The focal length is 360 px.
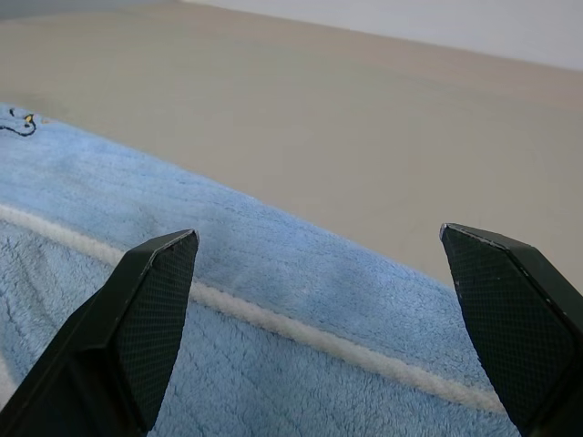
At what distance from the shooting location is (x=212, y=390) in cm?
12.0

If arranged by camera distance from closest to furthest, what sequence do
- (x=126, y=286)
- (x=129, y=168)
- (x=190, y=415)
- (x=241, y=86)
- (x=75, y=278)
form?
(x=126, y=286) < (x=190, y=415) < (x=75, y=278) < (x=129, y=168) < (x=241, y=86)

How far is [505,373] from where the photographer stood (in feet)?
0.243

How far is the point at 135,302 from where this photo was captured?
65mm

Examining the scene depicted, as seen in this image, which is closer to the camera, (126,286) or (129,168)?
(126,286)

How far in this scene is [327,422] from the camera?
0.114m

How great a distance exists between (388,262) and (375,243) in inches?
0.65

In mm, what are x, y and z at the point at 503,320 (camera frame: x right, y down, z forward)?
(45, 22, 75)

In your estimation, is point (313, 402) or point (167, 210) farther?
point (167, 210)

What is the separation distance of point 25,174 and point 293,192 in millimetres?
167

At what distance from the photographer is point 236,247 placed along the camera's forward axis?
0.571ft

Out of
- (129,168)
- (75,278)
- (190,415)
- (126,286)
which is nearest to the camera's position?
(126,286)

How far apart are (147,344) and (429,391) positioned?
0.097 meters

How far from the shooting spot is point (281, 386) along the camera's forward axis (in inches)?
4.81

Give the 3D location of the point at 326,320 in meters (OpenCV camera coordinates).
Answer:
(0.016, 0.040, 0.141)

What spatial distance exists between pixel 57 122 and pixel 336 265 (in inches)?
9.89

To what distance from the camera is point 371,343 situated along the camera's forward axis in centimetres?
13.4

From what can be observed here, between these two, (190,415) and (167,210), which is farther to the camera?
(167,210)

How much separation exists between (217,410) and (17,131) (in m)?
0.269

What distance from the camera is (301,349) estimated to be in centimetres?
13.3

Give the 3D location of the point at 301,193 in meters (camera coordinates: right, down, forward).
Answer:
(0.009, -0.015, 0.215)

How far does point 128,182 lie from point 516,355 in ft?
0.682

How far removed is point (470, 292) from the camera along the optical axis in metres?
0.089
